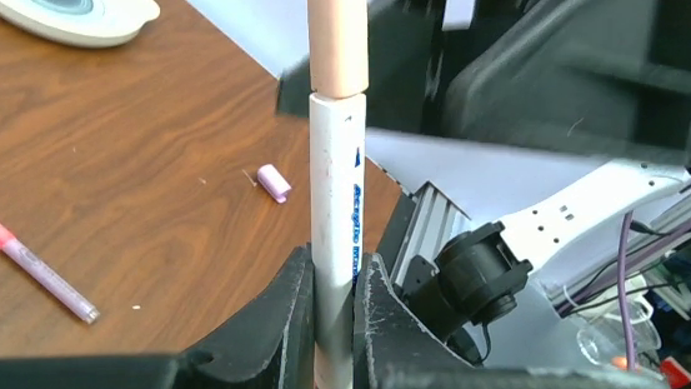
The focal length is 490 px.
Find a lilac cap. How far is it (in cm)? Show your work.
Position in the image: (270, 178)
Edges: (260, 167), (285, 197)
Span in the image = √((285 - 260)² + (197 - 167)²) = 39 px
Real span ≈ 4.4 cm
Depth = focal length × real span / span in the image = 490 × 4.4 / 39 = 55.3 cm
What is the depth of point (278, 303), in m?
0.100
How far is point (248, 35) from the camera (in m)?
0.791
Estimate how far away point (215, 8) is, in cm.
78.6
